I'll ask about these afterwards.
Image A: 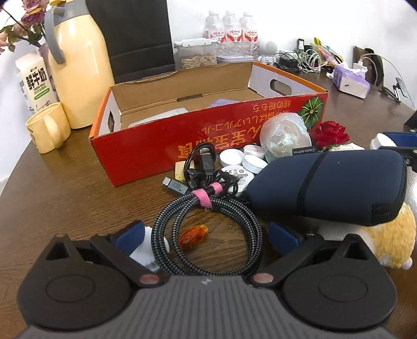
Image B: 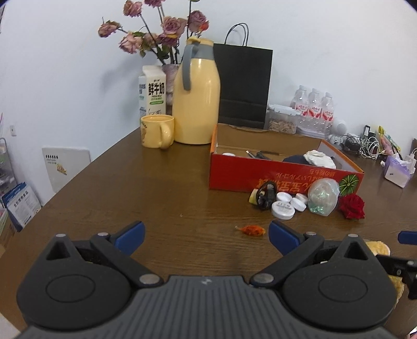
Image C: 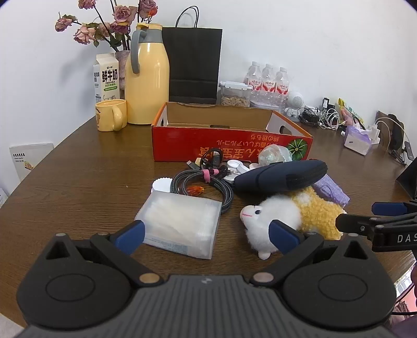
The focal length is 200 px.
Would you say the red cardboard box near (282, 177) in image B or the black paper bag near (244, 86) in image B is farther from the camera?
The black paper bag.

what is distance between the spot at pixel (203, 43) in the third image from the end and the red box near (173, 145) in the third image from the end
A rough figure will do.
39cm.

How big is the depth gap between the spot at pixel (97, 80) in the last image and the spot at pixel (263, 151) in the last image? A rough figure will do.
20cm.

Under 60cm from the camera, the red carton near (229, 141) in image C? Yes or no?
Yes.

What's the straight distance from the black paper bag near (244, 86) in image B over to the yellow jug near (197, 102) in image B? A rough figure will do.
21cm.

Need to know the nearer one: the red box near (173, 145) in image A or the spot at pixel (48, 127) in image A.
The red box near (173, 145) in image A.

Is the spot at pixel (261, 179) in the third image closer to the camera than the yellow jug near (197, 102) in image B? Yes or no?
Yes.

